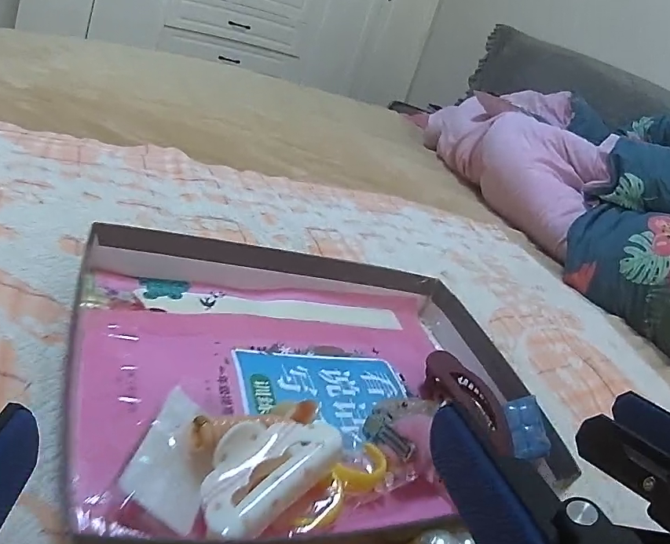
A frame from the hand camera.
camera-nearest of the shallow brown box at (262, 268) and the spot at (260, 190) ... shallow brown box at (262, 268)
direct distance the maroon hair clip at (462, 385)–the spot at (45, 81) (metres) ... 0.833
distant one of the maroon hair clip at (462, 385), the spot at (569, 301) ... spot at (569, 301)
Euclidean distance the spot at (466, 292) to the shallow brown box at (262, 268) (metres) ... 0.252
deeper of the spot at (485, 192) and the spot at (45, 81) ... spot at (485, 192)
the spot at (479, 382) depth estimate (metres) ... 0.322
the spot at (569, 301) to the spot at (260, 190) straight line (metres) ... 0.474
